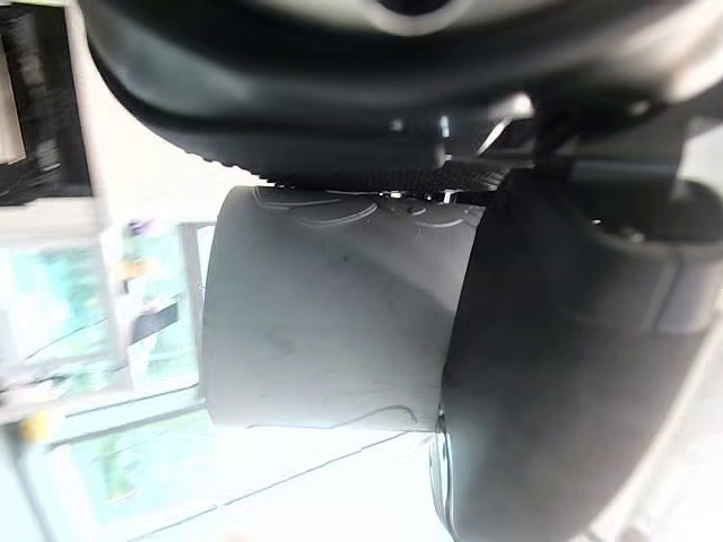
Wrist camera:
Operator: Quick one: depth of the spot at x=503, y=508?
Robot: 6.4 cm
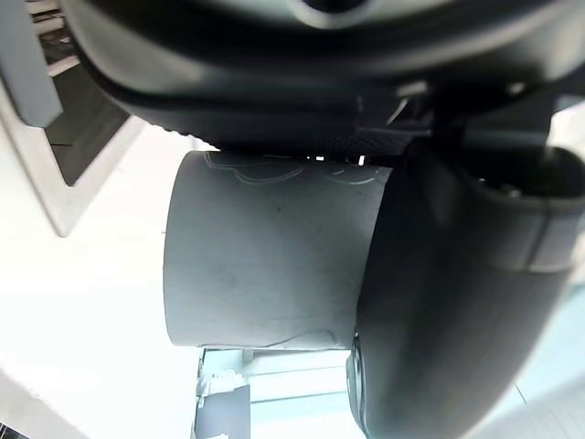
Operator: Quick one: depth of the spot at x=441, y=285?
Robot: 4.7 cm
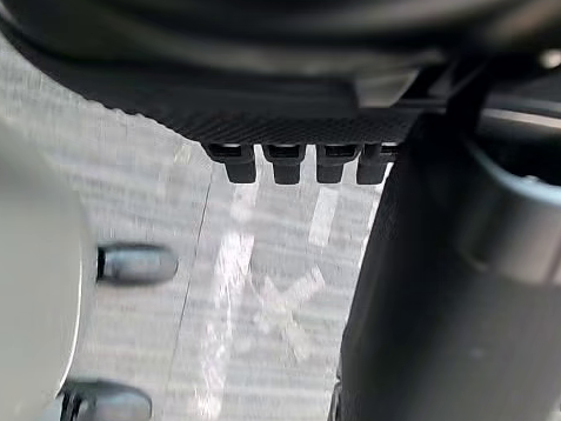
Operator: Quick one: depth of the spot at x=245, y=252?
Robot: 62.7 cm
